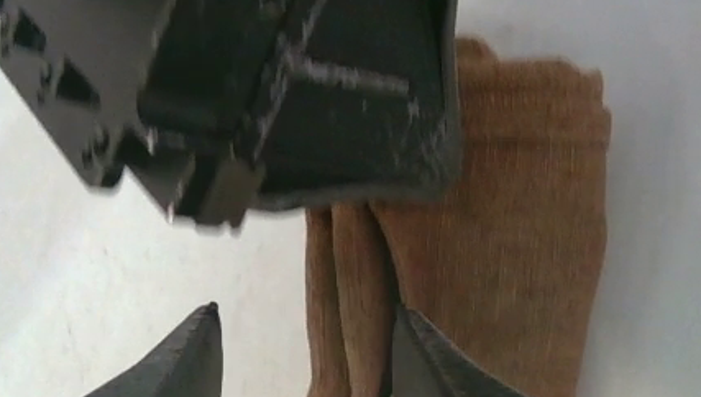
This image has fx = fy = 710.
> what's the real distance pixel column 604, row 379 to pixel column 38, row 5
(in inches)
6.5
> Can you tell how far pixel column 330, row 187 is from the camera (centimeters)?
13.1
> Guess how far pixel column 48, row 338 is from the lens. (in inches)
11.2
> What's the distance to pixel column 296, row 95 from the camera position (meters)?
0.116
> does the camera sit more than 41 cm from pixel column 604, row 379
no
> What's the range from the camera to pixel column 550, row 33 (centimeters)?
21.7
